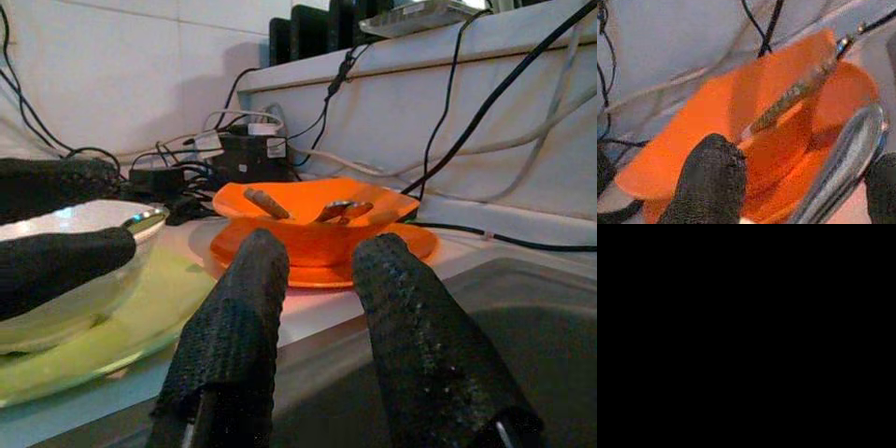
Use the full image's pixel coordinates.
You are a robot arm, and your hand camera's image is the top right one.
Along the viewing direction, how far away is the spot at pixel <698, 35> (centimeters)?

It's about 50.9 centimeters away.

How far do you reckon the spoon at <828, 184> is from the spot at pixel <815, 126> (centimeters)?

They're about 21.6 centimeters apart.

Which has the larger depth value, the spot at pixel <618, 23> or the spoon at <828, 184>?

The spot at pixel <618, 23> is the more distant one.

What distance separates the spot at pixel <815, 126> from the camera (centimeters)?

Roughly 31.4 centimeters.

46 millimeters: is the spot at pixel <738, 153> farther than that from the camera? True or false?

true

